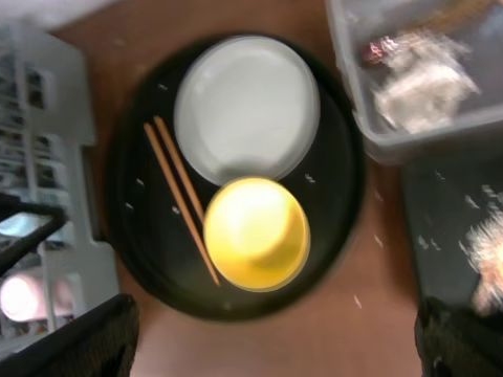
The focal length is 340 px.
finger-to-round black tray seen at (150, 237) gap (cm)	41.6
